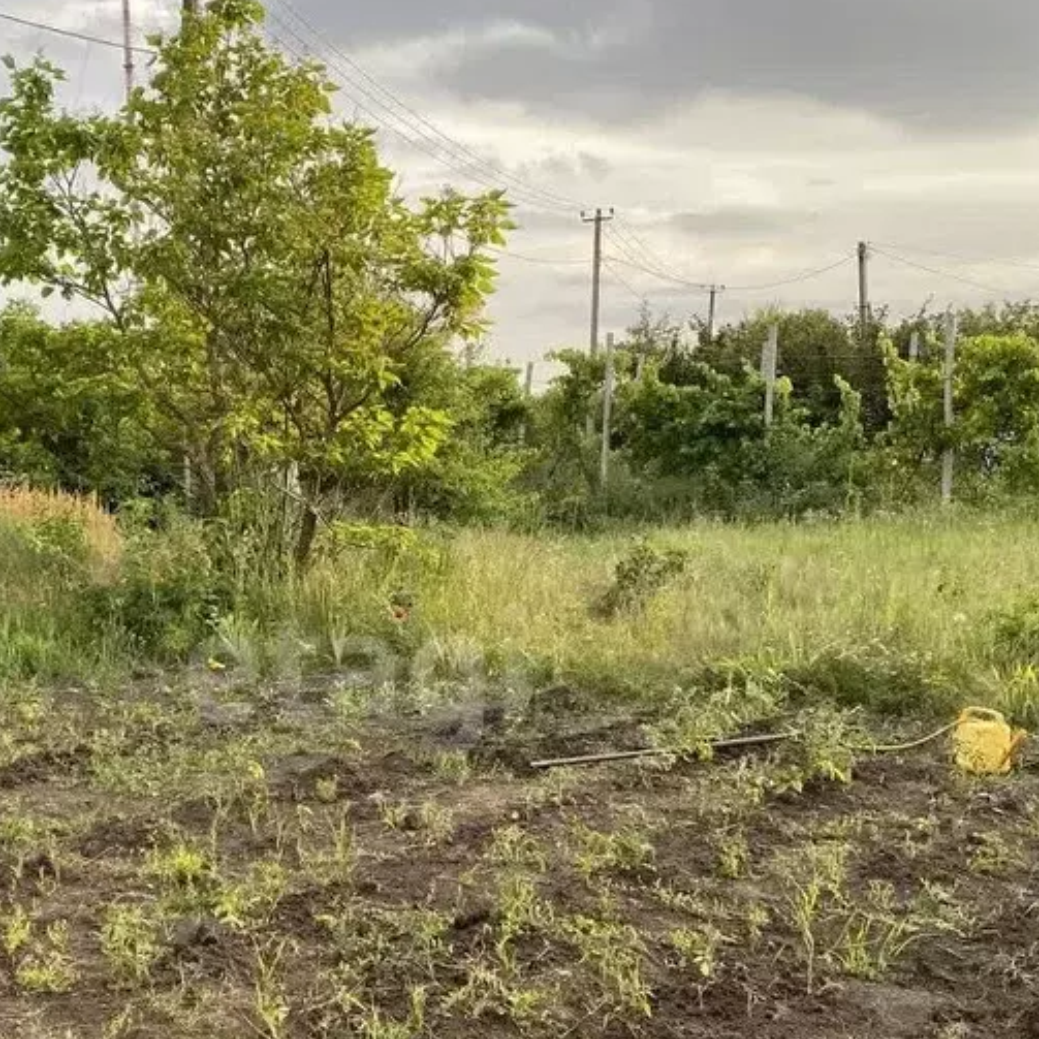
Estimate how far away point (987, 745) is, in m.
5.031
